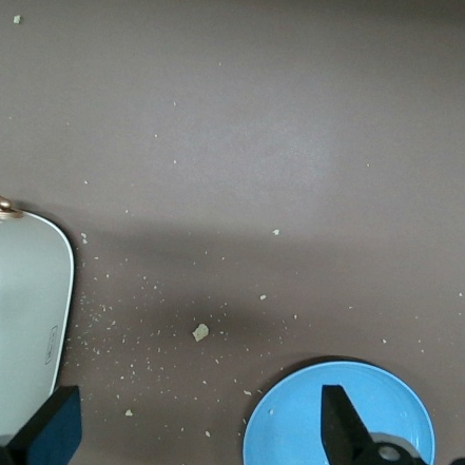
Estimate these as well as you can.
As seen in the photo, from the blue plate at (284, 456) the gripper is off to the left.
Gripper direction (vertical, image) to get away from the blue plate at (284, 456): up.
